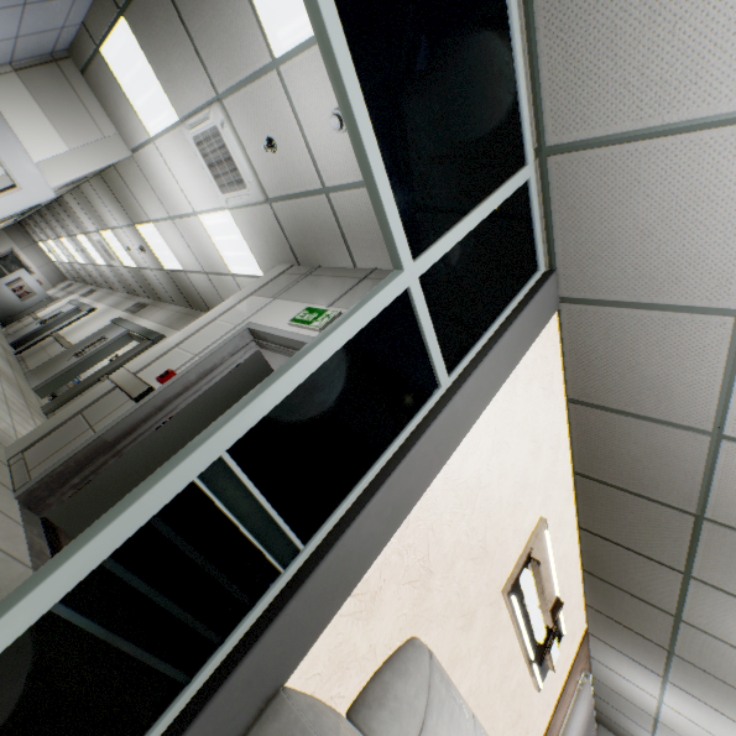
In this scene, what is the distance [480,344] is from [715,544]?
2971 millimetres

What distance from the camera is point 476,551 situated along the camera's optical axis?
2.71 meters

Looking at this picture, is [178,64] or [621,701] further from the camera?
[621,701]

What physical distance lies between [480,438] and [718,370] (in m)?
1.52

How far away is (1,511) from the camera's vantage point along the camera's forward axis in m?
2.48

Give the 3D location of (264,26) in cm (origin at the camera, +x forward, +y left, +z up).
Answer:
(293, 78, 257)

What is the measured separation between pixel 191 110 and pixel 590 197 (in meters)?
4.13

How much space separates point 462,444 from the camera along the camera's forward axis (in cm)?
228

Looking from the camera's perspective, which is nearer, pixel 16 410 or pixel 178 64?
pixel 178 64

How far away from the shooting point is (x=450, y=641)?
2.70 m

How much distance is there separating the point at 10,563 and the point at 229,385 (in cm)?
197

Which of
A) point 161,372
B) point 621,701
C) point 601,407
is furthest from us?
point 621,701

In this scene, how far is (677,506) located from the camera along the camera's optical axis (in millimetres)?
3338

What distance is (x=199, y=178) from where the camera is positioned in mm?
4994

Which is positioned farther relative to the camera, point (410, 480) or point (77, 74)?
point (77, 74)

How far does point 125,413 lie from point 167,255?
546 centimetres

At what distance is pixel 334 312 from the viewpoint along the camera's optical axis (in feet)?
11.0

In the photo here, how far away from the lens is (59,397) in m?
7.27

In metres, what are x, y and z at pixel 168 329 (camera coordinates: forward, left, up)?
(8.40, 4.22, 0.82)

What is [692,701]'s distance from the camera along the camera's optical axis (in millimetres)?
5408

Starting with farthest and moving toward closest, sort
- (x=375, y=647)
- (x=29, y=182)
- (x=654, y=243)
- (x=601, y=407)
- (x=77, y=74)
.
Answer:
(x=77, y=74)
(x=29, y=182)
(x=601, y=407)
(x=654, y=243)
(x=375, y=647)

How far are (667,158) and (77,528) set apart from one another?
4526 millimetres

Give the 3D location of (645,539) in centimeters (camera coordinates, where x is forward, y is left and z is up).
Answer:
(389, -271, -168)
